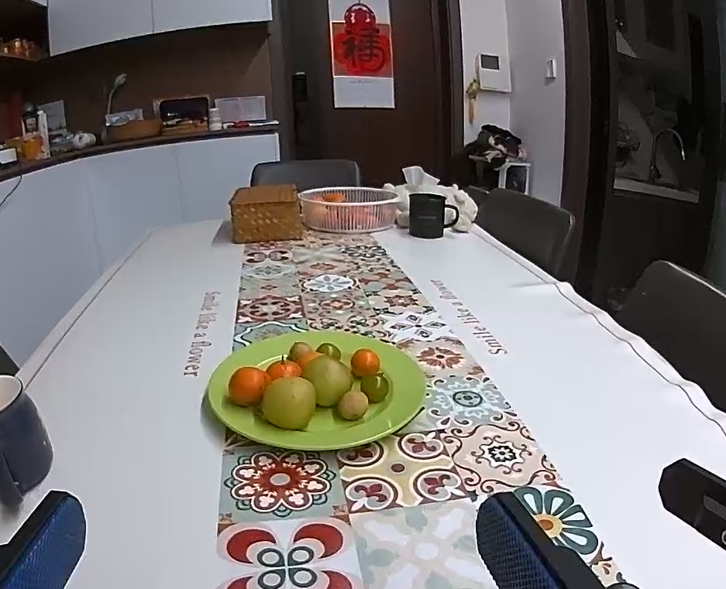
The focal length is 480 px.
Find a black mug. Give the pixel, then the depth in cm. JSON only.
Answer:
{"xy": [430, 214], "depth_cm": 110.2}

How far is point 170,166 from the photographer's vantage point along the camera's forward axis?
77.50 inches

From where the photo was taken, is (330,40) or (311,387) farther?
(330,40)

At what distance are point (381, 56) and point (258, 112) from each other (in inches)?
31.02

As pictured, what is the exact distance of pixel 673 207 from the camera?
7.078 feet

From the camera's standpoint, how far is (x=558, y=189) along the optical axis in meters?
2.099

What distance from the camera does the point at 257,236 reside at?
1067mm

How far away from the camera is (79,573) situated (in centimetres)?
25.0

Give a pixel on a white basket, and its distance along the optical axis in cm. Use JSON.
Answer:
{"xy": [349, 208], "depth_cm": 110.7}

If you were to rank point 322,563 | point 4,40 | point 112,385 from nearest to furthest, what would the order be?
point 322,563
point 112,385
point 4,40

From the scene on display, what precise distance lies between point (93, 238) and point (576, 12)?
2.422 m

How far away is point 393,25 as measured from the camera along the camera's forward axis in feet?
7.779

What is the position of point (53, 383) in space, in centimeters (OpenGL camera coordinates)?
(-37.6, -10.1, -48.7)

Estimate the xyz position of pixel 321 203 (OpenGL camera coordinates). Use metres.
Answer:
(-0.093, 0.217, -1.122)

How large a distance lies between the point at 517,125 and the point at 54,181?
88.44 inches

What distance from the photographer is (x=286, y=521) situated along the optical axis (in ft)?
1.064

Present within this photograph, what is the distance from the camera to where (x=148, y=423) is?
16.82 inches

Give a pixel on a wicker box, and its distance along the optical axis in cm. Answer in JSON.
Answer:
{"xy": [264, 214], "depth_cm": 105.3}

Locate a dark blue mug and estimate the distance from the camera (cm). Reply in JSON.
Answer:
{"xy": [0, 439], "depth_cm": 28.7}

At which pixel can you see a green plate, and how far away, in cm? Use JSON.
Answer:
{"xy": [325, 436], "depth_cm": 39.8}

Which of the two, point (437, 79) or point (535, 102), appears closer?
point (535, 102)

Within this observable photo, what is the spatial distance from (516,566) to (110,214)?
226.9 centimetres
